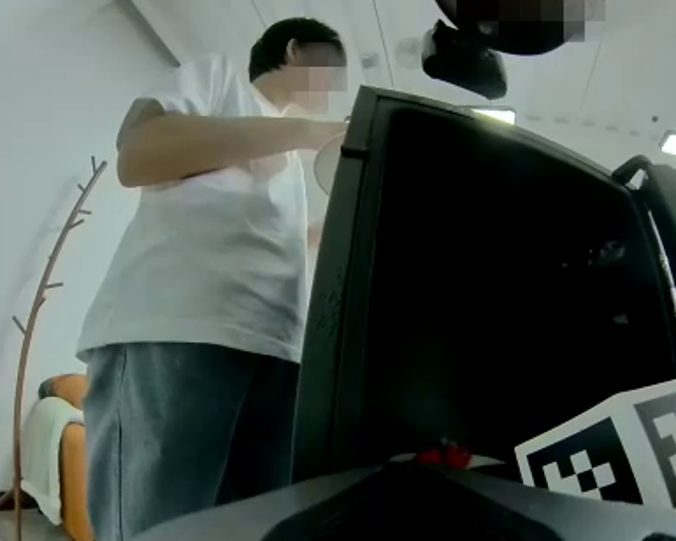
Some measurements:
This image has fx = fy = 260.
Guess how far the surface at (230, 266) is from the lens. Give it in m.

0.300 meters

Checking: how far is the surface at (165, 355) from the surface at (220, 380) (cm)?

6.0 centimeters

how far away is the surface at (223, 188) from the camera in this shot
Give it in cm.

34.2 centimeters

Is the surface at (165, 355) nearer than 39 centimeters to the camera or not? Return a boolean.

true

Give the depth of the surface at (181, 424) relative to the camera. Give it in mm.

221 millimeters

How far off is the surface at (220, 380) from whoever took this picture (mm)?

258 millimeters

